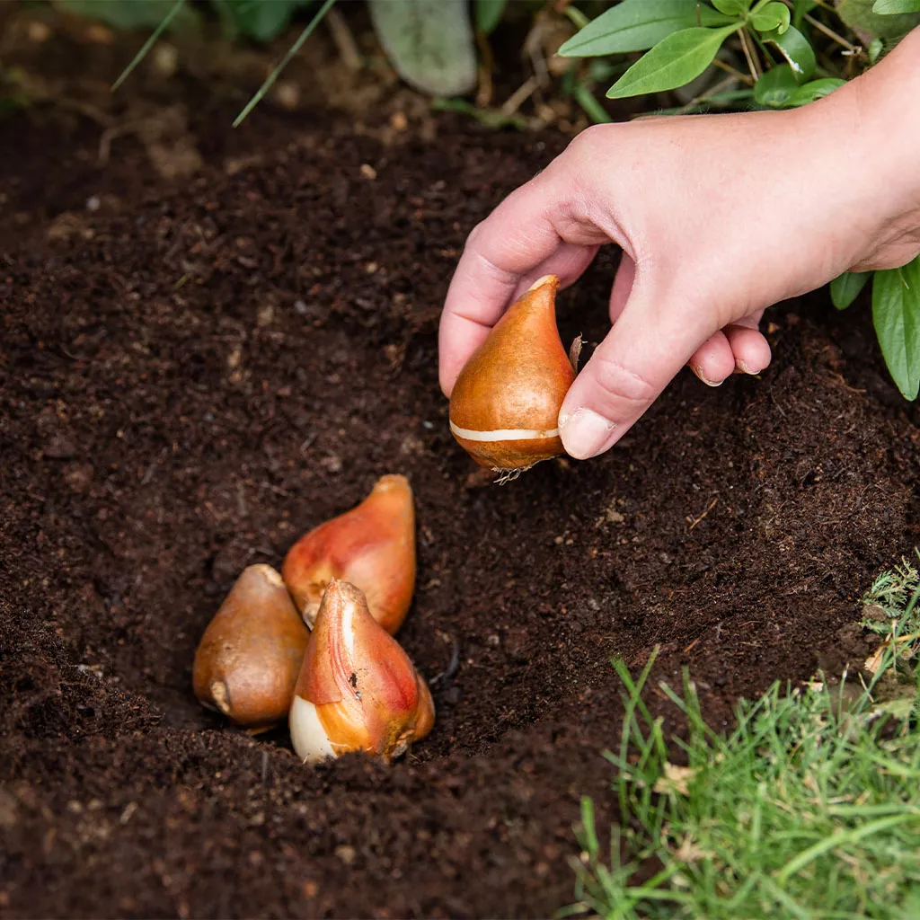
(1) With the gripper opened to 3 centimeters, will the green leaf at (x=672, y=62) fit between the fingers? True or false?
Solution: True
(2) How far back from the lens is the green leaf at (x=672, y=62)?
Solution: 44.0 centimeters
